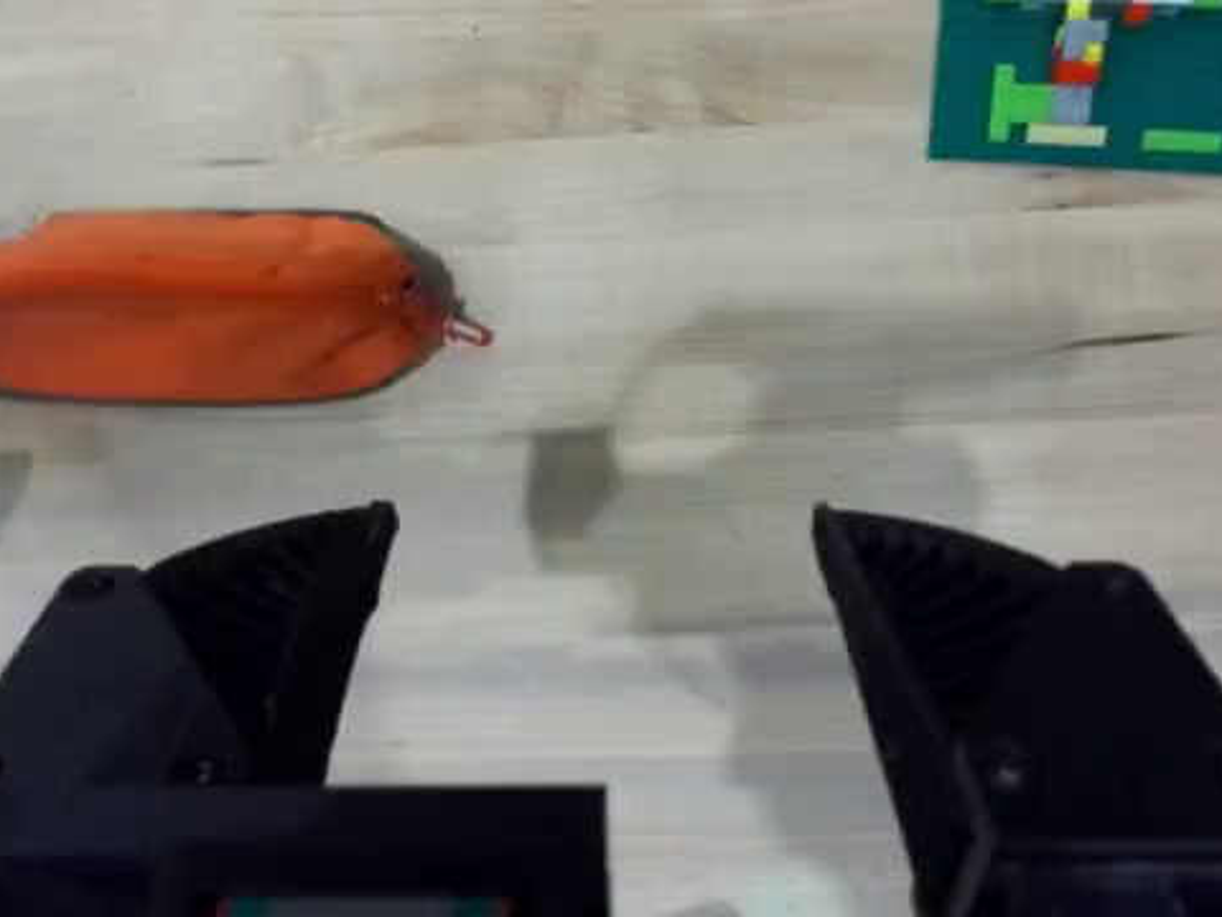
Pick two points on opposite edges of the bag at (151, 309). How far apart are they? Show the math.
Real span: about 8.0 cm
Edges: (151, 212), (151, 403)
Span in pixels = 403 - 212 = 191 px
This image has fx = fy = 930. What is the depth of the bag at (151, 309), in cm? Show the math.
Depth = focal length * real span / span in pixels = 930 * 8.0 / 191 = 39.0 cm
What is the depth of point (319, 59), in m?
0.423
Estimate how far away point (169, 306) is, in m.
0.368
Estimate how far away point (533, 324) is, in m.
0.422
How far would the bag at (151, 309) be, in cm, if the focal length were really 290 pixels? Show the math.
Depth = focal length * real span / span in pixels = 290 * 8.0 / 191 = 12.1 cm
